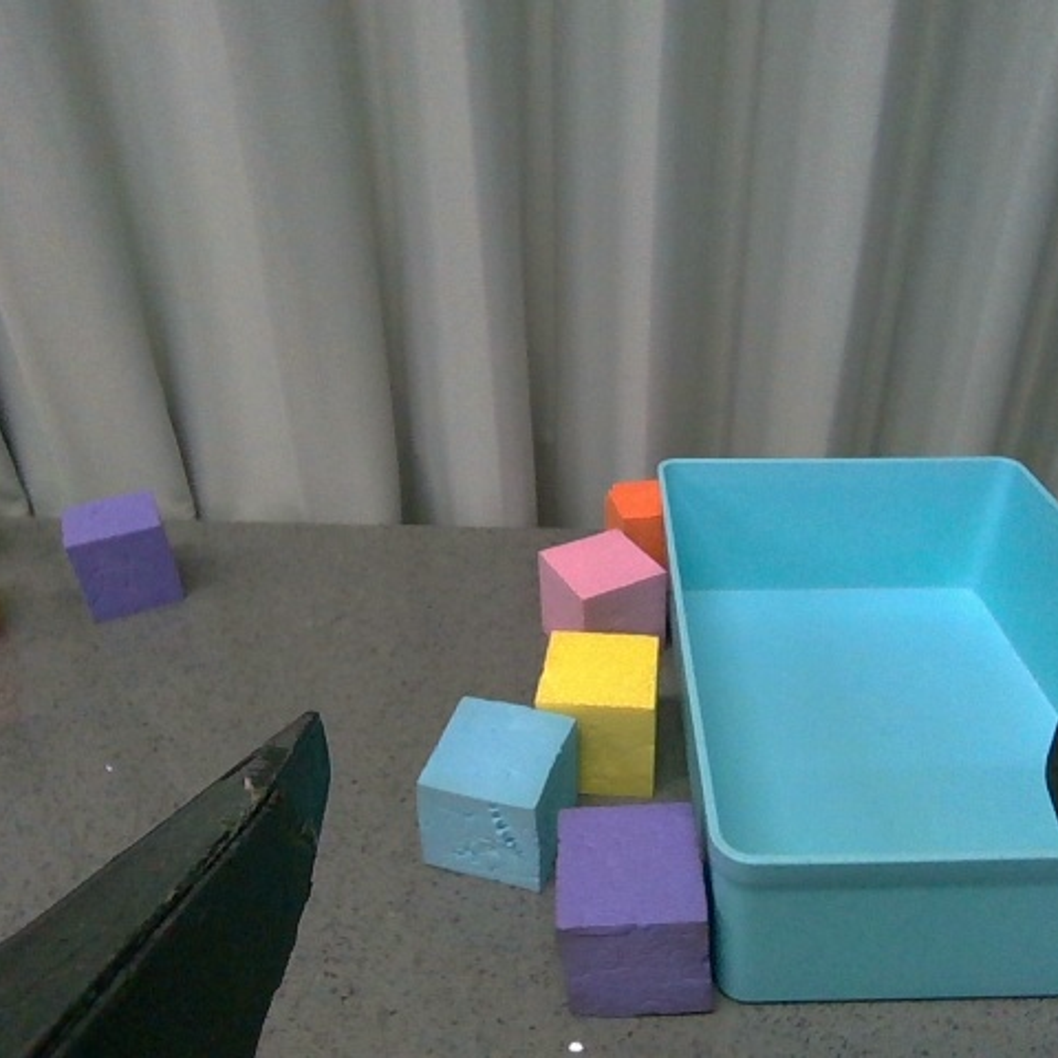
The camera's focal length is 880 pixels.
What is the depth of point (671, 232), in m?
0.61
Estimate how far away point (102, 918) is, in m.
0.07
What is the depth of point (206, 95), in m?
0.56
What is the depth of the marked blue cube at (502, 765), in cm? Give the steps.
Physical size ≈ 8.3 cm
Edge pixels: (477, 875), (517, 704)
Size in the image = √((517 − 477)² + (875 − 704)²) = 176 px
Distance from the camera = focal length × physical size ÷ size in the image = 880 × 8.3 ÷ 176 = 41.5 cm
